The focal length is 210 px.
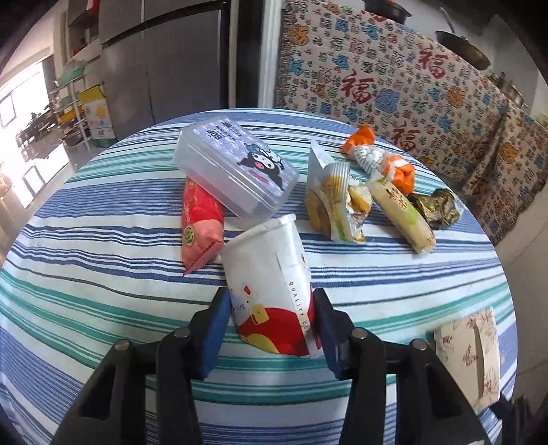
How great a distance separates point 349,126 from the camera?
1.089 feet

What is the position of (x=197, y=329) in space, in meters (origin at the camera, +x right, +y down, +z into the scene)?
(-0.031, 0.040, 0.079)

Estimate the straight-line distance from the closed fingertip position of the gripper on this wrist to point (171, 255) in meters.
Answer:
0.075

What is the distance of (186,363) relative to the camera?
6.4 centimetres

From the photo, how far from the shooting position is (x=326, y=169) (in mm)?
127

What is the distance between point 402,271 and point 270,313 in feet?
0.396

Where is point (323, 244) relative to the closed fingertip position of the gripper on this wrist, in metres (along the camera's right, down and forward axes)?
(0.042, -0.028, 0.029)

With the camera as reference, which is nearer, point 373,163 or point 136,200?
point 136,200

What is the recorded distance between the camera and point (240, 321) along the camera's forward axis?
4.35 inches

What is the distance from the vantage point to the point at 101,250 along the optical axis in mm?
134

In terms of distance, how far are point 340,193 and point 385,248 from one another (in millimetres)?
81

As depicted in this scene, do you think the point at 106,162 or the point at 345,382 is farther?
the point at 106,162

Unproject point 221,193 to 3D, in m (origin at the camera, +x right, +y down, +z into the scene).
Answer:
(-0.034, -0.029, 0.141)

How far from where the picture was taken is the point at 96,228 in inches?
5.72

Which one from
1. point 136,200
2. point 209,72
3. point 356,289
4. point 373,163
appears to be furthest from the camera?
point 209,72

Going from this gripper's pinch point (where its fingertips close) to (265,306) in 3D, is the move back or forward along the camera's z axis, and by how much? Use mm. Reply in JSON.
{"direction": "back", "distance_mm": 28}

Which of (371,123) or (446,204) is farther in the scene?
(371,123)

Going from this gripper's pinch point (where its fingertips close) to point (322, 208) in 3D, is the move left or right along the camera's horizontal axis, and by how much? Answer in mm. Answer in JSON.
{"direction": "right", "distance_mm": 38}

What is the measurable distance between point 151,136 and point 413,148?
88.8 centimetres

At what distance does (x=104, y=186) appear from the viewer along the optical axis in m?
0.181

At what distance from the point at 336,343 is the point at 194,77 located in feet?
3.159

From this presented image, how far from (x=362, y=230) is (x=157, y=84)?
106.3 centimetres

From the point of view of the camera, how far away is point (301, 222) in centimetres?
17.1

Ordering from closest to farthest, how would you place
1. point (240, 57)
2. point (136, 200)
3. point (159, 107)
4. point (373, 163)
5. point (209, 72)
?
point (136, 200) < point (373, 163) < point (240, 57) < point (209, 72) < point (159, 107)

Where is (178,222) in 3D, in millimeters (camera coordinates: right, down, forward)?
(-75, -11, 160)

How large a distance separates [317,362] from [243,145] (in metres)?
0.155

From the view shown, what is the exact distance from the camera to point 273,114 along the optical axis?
1.057 feet
